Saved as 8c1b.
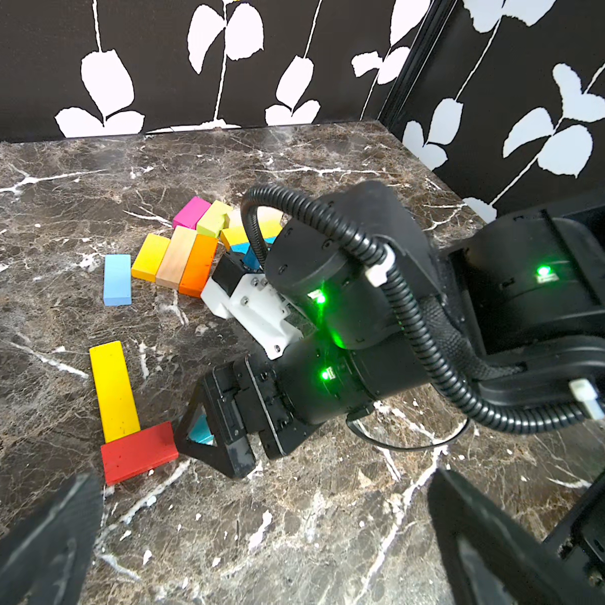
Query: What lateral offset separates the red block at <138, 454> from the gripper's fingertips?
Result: left: 4.1 inches
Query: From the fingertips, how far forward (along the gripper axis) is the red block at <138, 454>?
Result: 5.5 inches
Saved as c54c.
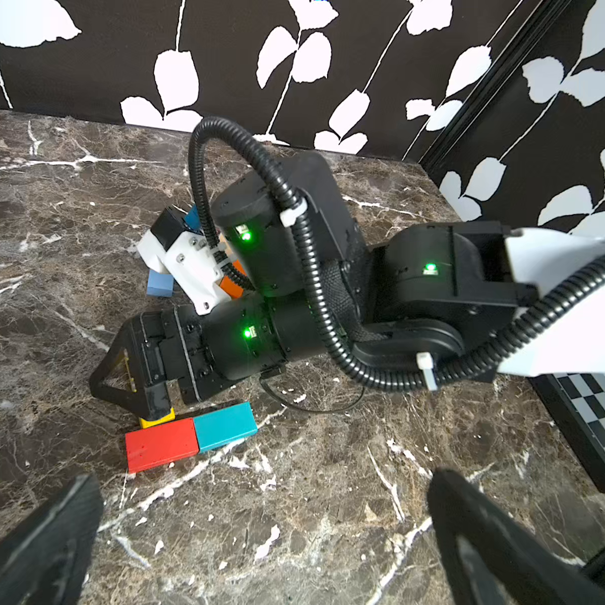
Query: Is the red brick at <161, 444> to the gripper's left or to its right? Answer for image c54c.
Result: left
